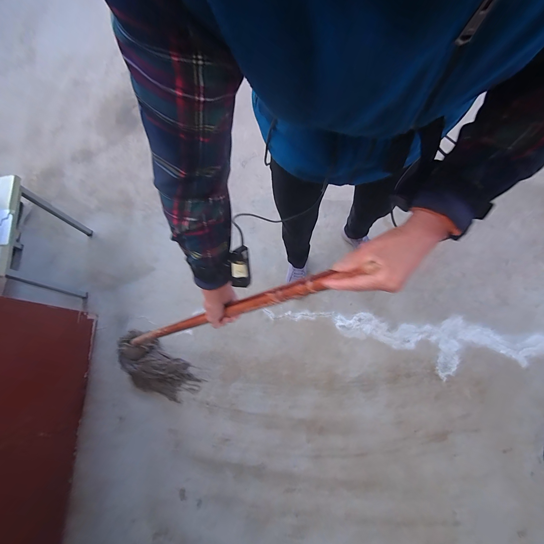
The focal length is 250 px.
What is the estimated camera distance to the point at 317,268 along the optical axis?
1.187 metres

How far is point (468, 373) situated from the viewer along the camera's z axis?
39.64 inches

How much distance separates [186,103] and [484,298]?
1.357 meters

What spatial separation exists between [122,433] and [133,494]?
0.214m

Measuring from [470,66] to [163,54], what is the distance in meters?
0.225

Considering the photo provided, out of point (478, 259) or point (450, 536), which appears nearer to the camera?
point (450, 536)

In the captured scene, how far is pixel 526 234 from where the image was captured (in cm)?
117.8

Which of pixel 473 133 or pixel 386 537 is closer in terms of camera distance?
pixel 473 133

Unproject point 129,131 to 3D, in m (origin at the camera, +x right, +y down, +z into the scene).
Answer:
(-0.837, -0.827, 1.464)

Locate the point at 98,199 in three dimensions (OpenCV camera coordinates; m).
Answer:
(-0.967, -0.402, 1.387)

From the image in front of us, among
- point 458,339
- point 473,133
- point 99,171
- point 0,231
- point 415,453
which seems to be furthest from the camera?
point 99,171

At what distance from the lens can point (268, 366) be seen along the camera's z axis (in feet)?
3.462

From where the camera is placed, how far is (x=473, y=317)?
1066mm

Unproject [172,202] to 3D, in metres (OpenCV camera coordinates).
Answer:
(-0.125, -0.087, 0.312)

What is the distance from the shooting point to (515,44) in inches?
6.72

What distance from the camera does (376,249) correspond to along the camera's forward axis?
11.99 inches

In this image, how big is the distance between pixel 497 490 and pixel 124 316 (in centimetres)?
162.0

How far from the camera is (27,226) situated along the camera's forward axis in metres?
1.301

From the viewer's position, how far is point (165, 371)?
1.040 metres

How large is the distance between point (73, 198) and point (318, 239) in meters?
1.378

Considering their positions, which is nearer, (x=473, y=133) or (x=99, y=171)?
(x=473, y=133)

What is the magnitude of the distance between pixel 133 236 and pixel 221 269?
1.129 metres

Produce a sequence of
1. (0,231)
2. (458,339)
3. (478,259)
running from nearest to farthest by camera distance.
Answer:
(0,231) < (458,339) < (478,259)
